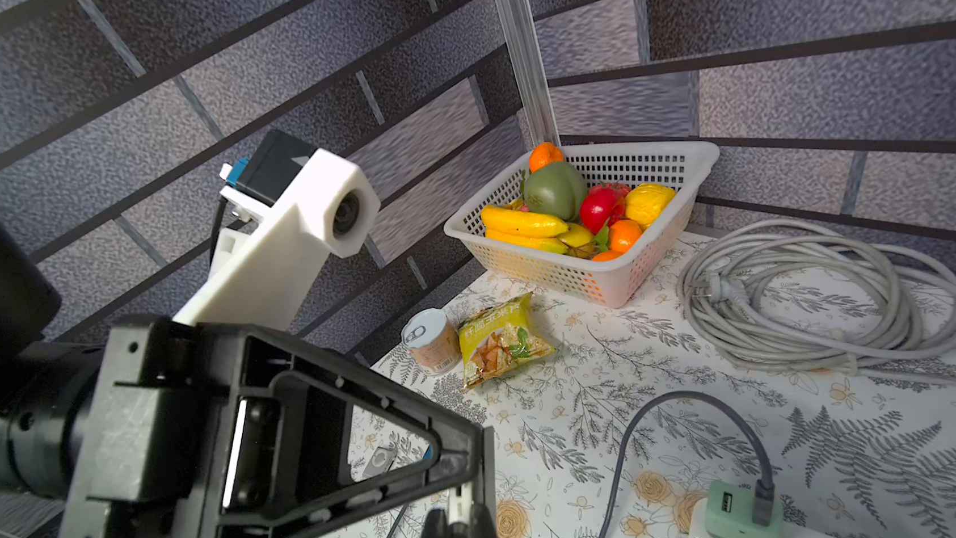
the can grasp width = 71 mm
the can distance from lens = 539 mm
sensor-to-snack bag distance = 508 mm
